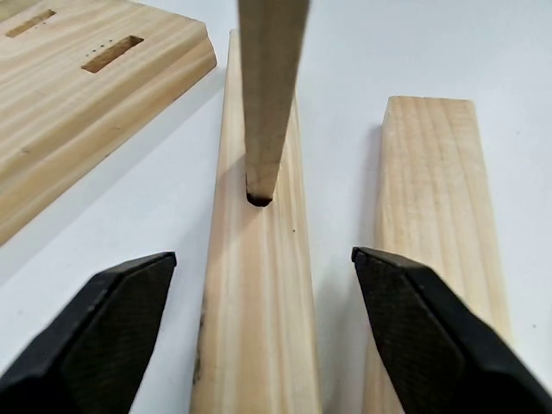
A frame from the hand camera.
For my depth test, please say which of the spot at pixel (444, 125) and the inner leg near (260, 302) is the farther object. spot at pixel (444, 125)
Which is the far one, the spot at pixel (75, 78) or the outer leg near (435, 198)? spot at pixel (75, 78)
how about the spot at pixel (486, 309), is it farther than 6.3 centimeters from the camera Yes.
